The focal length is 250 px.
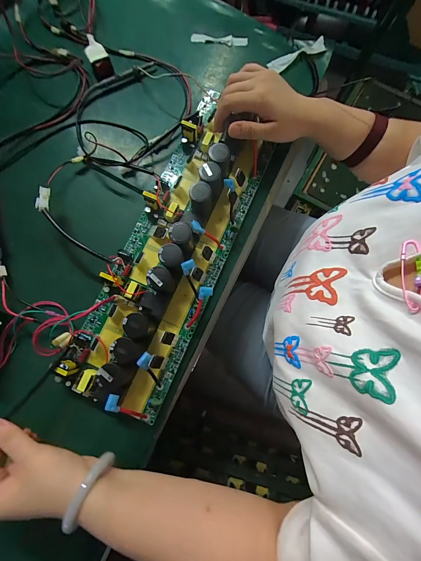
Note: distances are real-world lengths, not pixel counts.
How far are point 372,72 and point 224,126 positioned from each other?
1152mm

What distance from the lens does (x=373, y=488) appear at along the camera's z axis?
0.166 meters

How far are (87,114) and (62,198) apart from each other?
0.142 meters

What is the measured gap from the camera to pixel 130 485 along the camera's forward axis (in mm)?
251

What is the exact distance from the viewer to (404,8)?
760 mm

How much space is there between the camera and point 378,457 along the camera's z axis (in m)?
0.169

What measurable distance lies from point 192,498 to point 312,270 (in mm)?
267

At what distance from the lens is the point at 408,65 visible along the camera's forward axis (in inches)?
40.35

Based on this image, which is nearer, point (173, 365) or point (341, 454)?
point (341, 454)

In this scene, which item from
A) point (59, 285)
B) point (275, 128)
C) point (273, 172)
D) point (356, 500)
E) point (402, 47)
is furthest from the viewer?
point (402, 47)

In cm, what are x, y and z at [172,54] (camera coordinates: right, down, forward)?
(-6.2, -37.2, 41.2)

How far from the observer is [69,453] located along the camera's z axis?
0.837ft

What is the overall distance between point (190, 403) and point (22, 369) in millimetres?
652

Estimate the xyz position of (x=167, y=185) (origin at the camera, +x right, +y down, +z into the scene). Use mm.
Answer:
(-64, -141, 370)

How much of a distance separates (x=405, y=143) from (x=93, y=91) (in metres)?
0.461

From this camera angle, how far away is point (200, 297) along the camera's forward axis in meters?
0.311

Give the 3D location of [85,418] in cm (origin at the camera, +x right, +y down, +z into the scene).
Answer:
(-15.9, 17.6, 31.9)

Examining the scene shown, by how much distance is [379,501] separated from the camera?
161mm

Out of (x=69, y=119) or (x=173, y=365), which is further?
(x=69, y=119)

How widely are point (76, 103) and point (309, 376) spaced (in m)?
0.495

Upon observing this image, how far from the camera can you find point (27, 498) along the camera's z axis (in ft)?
0.733

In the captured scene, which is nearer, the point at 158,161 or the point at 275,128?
the point at 275,128

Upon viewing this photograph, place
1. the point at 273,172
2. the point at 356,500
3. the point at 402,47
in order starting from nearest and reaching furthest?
1. the point at 356,500
2. the point at 273,172
3. the point at 402,47
